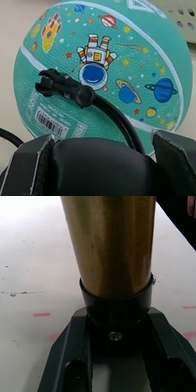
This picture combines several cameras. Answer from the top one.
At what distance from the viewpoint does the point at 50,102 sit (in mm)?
228

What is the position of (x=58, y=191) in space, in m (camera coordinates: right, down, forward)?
(-0.010, 0.024, 0.070)

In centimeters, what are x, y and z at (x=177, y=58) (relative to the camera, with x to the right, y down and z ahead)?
(6.3, -3.1, 24.1)

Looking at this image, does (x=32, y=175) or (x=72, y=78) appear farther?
(x=72, y=78)

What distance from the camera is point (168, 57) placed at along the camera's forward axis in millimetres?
233

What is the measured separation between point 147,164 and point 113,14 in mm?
172

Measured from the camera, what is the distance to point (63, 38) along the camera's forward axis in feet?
0.754

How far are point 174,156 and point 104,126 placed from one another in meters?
0.149

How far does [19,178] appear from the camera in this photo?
0.214ft

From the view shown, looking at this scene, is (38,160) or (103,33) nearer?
(38,160)

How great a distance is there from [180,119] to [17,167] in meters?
0.208

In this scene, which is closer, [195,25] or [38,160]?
[38,160]

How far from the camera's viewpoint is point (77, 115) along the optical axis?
0.743 feet

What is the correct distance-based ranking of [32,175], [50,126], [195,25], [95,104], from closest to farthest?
1. [32,175]
2. [95,104]
3. [50,126]
4. [195,25]

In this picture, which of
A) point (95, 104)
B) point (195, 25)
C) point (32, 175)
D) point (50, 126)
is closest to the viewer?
point (32, 175)

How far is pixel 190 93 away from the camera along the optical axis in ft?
0.857

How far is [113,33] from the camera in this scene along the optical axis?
0.226 metres

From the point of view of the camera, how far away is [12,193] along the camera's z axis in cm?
6.1

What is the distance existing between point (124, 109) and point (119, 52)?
43 millimetres

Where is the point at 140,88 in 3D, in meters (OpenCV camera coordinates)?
(0.031, -0.007, 0.223)

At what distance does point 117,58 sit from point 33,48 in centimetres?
7.2

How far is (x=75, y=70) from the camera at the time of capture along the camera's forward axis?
0.220 meters

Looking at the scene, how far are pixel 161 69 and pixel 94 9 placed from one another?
7.2cm
